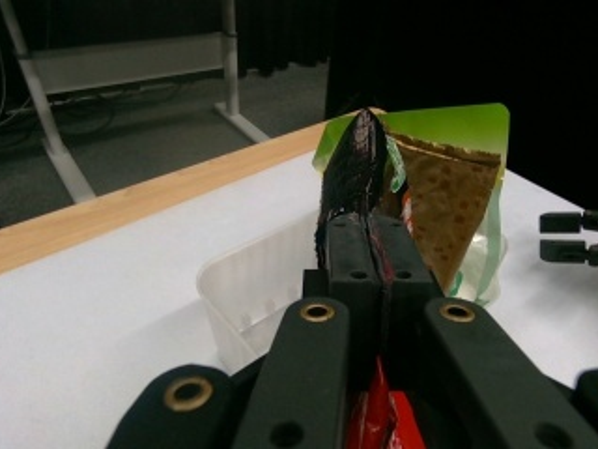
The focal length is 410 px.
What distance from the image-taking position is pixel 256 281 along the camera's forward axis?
13.38 inches

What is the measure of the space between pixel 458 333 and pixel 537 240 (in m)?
0.491

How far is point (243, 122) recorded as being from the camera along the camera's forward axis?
6.189ft

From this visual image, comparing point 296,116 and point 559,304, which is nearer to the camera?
point 559,304

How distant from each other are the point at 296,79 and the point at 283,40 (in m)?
0.233

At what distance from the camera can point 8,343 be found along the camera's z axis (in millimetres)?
334

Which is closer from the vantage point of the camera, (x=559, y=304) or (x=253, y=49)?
(x=559, y=304)

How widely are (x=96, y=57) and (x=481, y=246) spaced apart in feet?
5.383

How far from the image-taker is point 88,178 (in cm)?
156.1

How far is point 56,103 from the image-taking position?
1.950 metres

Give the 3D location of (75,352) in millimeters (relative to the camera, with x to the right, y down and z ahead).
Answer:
(-177, 102, 332)

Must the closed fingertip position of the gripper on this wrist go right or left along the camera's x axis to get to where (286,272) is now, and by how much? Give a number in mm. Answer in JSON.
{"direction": "left", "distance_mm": 27}

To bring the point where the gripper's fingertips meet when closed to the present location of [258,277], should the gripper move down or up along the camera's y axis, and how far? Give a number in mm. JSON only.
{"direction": "down", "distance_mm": 37}

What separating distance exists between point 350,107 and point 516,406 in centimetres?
166.9

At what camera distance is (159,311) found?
36.6cm

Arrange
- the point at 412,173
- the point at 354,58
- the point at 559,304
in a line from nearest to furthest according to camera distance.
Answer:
the point at 412,173, the point at 559,304, the point at 354,58

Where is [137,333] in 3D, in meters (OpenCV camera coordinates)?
(-0.135, 0.092, 0.348)

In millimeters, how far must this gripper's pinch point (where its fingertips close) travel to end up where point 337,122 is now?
227

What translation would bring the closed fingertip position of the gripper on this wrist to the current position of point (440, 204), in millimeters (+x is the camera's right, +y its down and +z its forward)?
(72, -20, 137)

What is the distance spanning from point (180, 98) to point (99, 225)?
1810 mm

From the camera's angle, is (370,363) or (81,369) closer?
(370,363)

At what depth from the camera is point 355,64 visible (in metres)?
1.535

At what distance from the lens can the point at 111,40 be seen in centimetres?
179.0

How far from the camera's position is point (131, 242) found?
0.425 m

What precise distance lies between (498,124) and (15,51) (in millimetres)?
1603

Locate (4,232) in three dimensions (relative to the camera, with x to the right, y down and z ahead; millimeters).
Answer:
(-313, 9, 449)

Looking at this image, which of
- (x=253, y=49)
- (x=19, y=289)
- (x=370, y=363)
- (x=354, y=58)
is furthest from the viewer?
(x=253, y=49)
